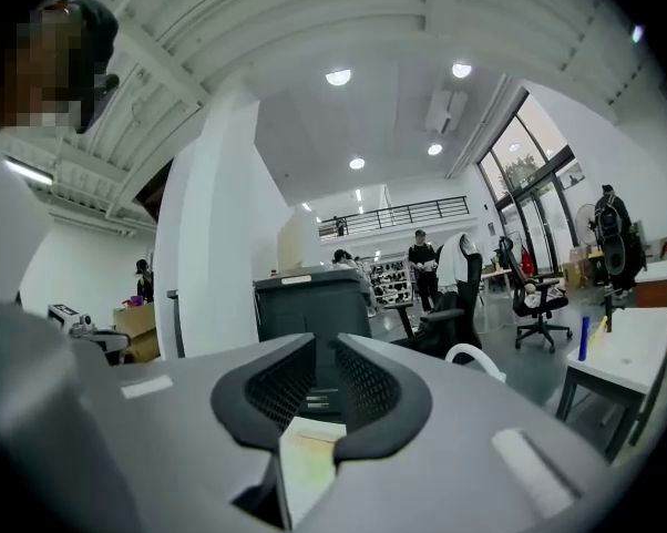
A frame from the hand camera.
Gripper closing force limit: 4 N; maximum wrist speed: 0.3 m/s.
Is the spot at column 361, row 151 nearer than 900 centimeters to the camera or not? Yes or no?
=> Yes
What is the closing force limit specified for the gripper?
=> The gripper closing force limit is 4 N.
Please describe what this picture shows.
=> A wide-angle view from a gripper with dark jaws shows a bright, high-ceilinged workspace with office chairs, a white table, a large dark container and several people.
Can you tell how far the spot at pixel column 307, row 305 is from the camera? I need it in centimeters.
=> 74 centimeters
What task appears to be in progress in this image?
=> Gripping a small pale item
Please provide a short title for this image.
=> Gripper view of a bright workshop
